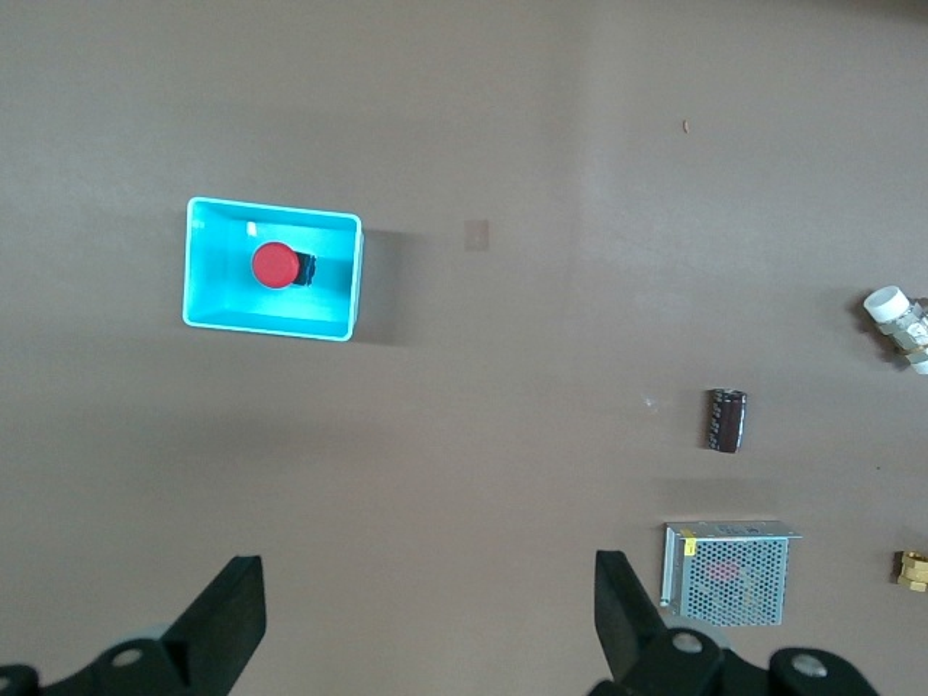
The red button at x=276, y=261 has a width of 38mm.
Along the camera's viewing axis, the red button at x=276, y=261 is 465mm out.
